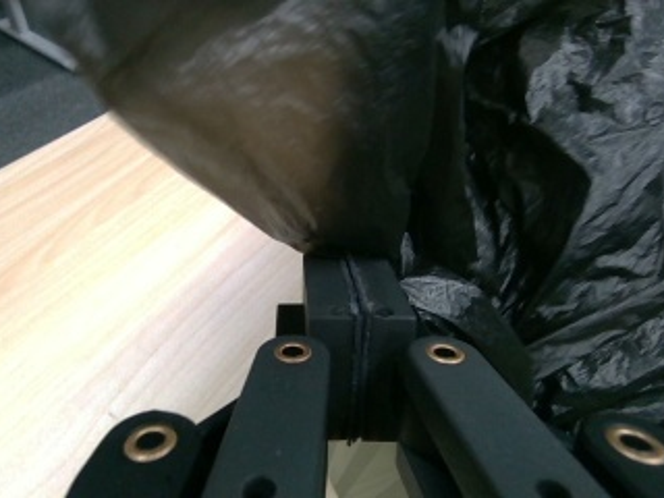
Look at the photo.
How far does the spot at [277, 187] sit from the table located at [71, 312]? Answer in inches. 10.8 in
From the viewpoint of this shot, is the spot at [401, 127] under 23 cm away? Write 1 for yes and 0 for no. 1
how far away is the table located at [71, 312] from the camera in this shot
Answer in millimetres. 303 mm
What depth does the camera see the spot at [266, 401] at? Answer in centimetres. 6.0 cm
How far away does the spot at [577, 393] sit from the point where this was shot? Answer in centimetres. 16.9 cm
